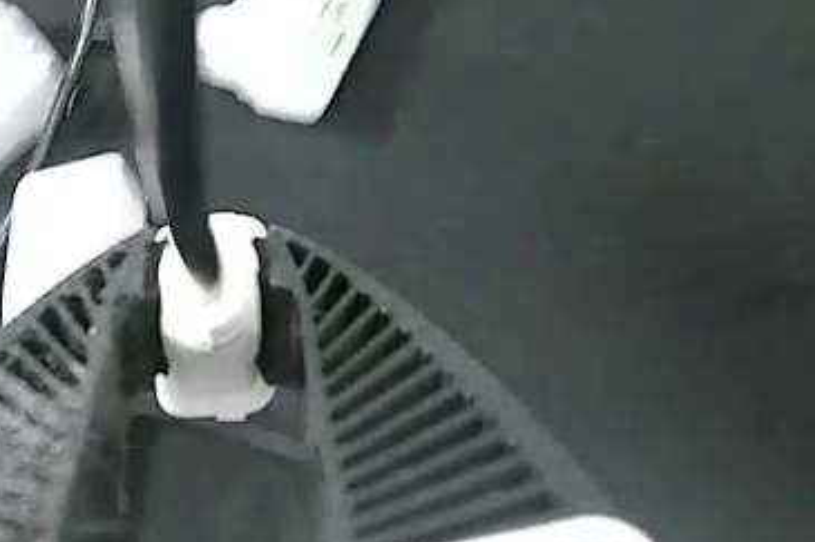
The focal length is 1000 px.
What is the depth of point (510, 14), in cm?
25.1
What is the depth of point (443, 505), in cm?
8.7
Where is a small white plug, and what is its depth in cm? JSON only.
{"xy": [213, 380], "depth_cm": 12.4}
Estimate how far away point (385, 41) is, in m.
0.257
